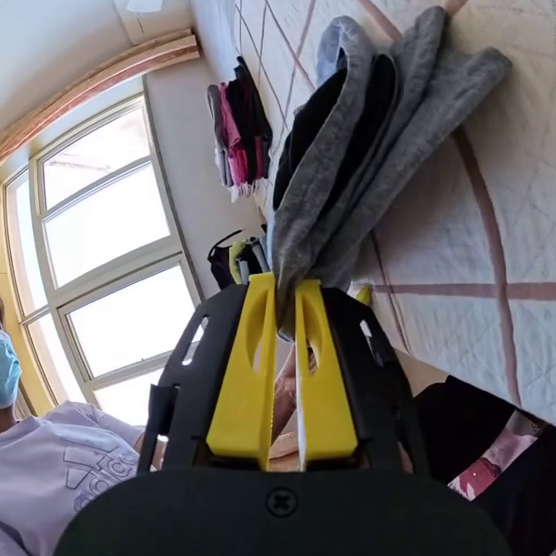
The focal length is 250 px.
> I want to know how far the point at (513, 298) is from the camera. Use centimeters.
13.5
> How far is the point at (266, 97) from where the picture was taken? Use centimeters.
62.8
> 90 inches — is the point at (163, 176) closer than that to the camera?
Yes.
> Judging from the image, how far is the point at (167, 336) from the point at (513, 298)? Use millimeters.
2046
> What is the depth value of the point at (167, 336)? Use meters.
1.848
